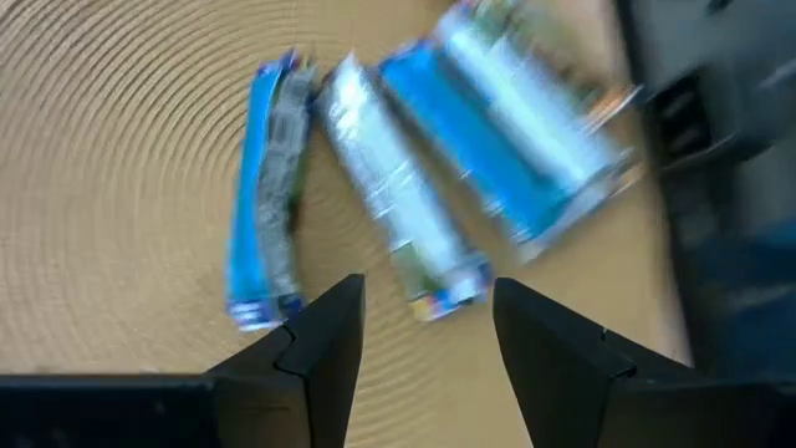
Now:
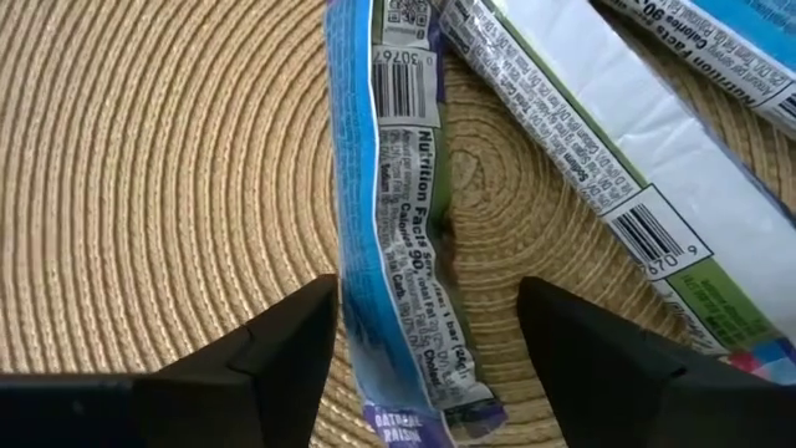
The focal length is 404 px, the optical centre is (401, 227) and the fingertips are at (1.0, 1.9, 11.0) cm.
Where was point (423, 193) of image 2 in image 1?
[284, 185]
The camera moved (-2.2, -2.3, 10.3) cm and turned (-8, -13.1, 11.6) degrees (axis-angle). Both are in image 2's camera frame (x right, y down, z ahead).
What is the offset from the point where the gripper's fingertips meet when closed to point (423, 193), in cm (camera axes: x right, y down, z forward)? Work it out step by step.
Same point in image 1: (284, 185)
Lens distortion: small
Without the rotation = (284, 185) rotated by (8, 13.1, -11.6) degrees = (366, 145)
Parallax in x = 366 − 423 = -57 px
Pixels from centre = 366 − 401 = -35 px
Depth = (focal length × move right − pixels from centre × move ahead) / parallax = (404 × (-2.2) − (-35) × 10.3) / (-57) = (-888.8 − (-360.5)) / (-57) = -528.3 / (-57) = 9.3 cm
Right of the camera = (x − centre x) × depth / focal length = (423 − 401) × 9.3 / 404 = 0.5 cm
Down from the camera = (y − centre y) × depth / focal length = (193 − 227) × 9.3 / 404 = -0.8 cm
Offset = (right, down, depth) − fingertips = (0.5, -0.8, 9.3) − (1.0, 1.9, 11.0) = (-0.5, -2.7, -1.7) cm
If I closed now, would that point be between the fingertips? no
